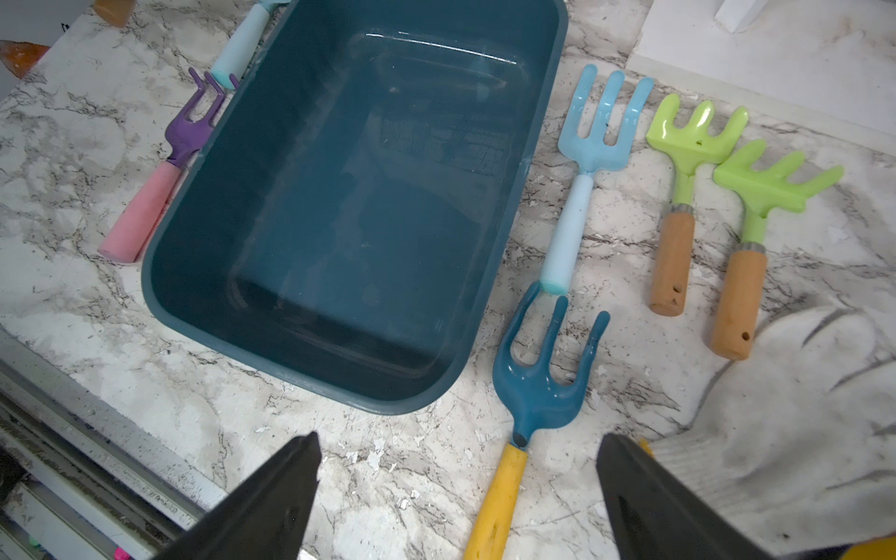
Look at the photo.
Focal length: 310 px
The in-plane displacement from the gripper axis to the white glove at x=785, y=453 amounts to 23 cm right and 11 cm down.
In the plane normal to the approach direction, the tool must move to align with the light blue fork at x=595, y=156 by 13 cm right and 5 cm up.
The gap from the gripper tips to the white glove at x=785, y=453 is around 26 cm.
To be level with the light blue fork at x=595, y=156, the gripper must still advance 24 cm.
